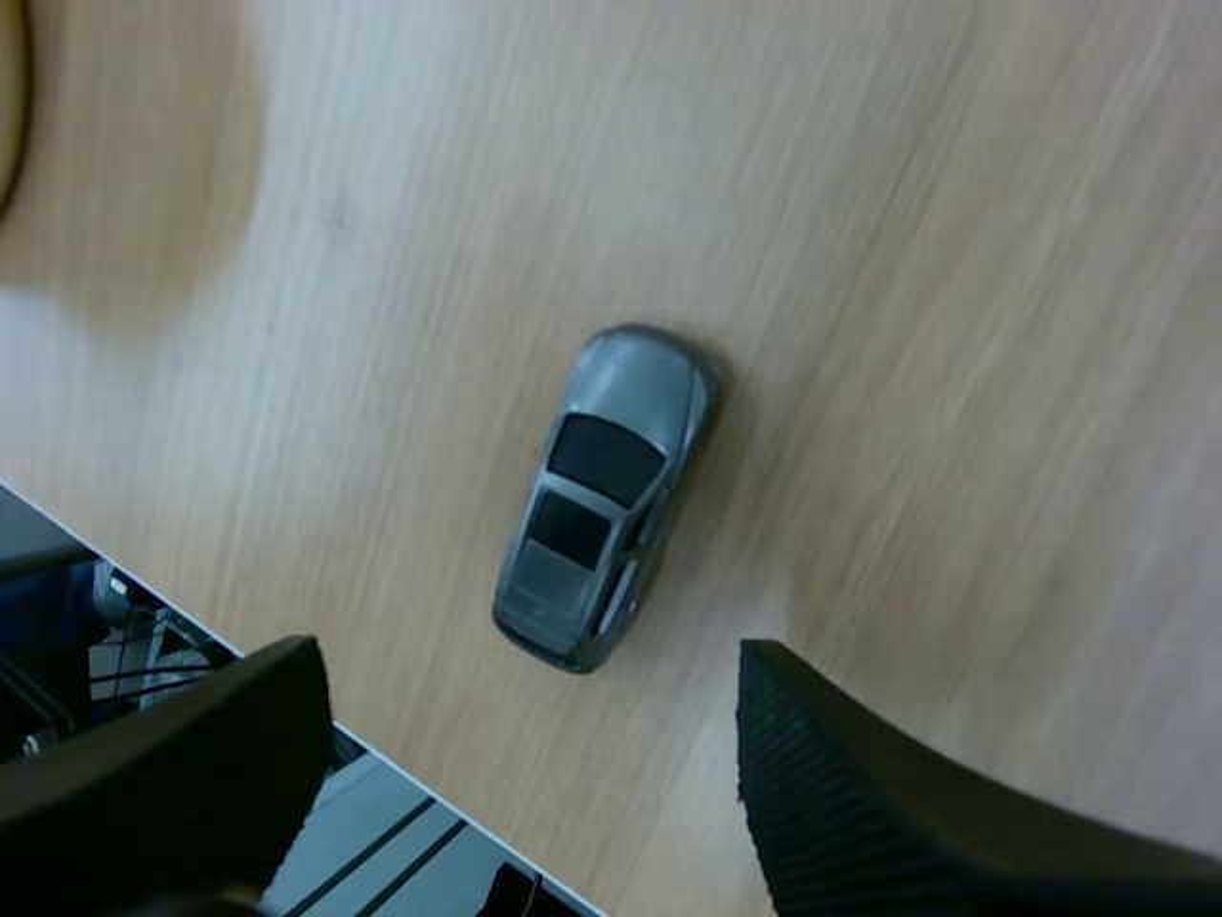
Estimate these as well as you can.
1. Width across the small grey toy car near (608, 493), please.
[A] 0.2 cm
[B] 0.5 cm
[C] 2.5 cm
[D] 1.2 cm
[C]
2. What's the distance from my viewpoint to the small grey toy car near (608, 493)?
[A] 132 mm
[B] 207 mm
[A]
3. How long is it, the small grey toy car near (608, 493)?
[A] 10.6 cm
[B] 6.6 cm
[B]
